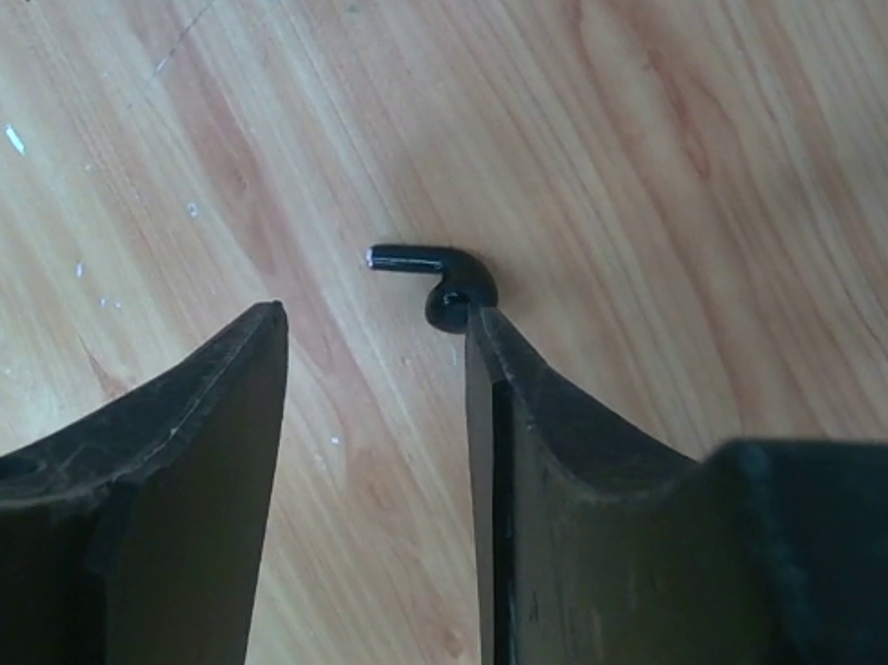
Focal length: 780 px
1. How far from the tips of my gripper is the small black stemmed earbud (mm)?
31
